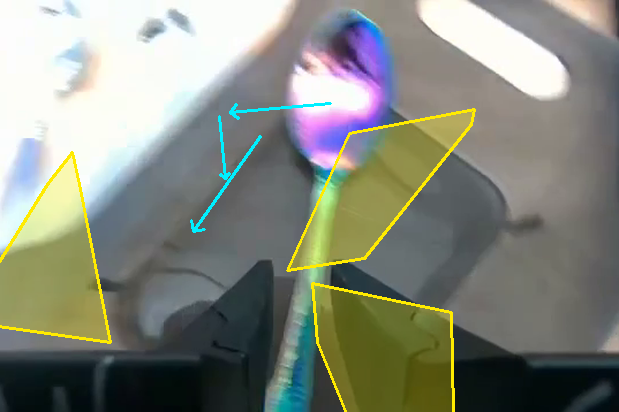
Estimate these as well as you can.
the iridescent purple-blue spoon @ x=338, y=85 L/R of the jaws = Right
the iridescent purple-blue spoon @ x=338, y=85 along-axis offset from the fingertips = 7.4cm
